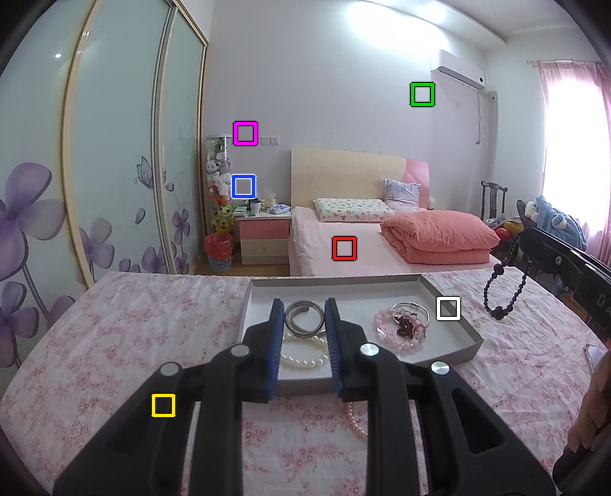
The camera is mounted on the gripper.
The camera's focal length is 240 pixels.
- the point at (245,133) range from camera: 1.98 m
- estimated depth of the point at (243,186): 2.17 m
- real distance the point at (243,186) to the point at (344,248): 1.28 m
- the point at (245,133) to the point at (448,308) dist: 2.19 m
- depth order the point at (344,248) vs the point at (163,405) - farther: the point at (344,248)
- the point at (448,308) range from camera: 0.33 m
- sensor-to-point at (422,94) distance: 1.94 m
